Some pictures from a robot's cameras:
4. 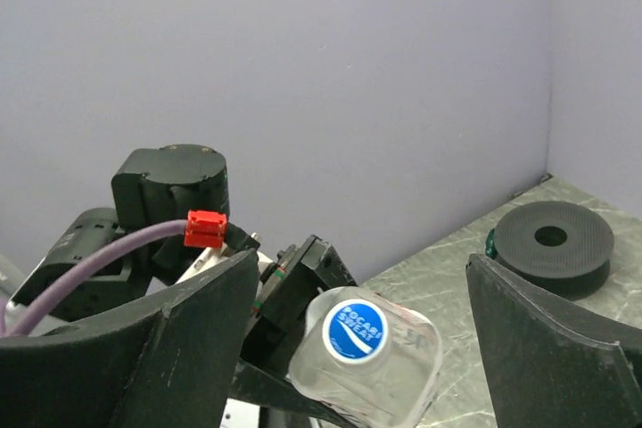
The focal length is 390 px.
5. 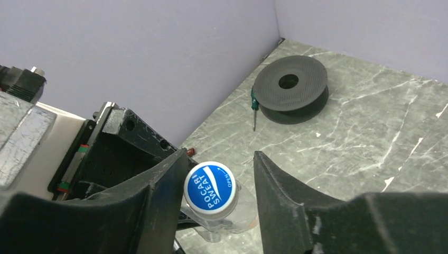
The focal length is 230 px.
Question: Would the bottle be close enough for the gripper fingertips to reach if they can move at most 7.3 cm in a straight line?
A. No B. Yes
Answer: B

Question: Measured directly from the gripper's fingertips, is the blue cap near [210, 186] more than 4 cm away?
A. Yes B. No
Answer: B

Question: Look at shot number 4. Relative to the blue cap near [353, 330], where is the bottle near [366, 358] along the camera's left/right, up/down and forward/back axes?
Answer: 0.6 cm right, then 1.1 cm down, then 0.5 cm back

